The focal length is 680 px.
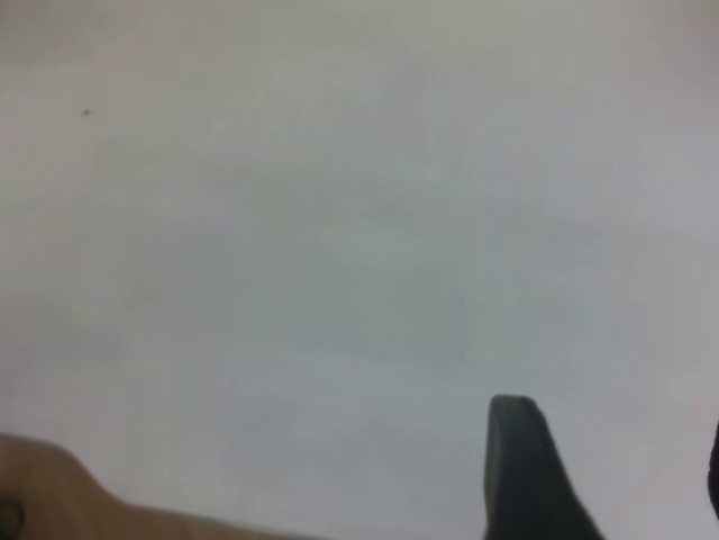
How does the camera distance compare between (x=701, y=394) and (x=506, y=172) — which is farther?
(x=506, y=172)

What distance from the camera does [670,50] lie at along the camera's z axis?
0.563 m

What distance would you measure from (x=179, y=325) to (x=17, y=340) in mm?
103

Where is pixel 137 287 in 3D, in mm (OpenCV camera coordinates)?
(-146, 8, 464)

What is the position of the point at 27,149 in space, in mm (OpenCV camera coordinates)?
(-241, -94, 510)

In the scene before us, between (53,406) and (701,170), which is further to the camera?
(701,170)

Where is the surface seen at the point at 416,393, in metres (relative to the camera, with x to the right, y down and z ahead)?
(0.040, 0.075, 0.435)

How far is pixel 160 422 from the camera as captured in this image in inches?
16.71

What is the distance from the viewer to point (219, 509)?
0.403 meters

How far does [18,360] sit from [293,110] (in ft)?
0.862

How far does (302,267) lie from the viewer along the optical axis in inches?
18.60

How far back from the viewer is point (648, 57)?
1.832ft

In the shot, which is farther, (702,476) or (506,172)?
(506,172)

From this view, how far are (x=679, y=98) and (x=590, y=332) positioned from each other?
22.0 cm

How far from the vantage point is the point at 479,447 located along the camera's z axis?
0.421m

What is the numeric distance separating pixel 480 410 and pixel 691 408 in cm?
13.3

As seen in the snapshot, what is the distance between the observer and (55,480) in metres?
0.408

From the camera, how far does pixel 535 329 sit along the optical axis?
1.493 feet

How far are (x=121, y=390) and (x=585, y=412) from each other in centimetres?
29.2

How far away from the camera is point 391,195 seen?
499 mm

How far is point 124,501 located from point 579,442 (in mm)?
275
